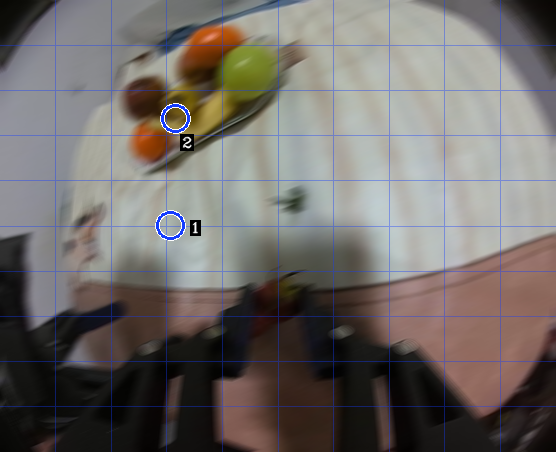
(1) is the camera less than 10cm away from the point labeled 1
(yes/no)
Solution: No.
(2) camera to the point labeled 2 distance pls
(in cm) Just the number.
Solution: 19.0
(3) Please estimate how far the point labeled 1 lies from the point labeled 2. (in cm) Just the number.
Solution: 12.0
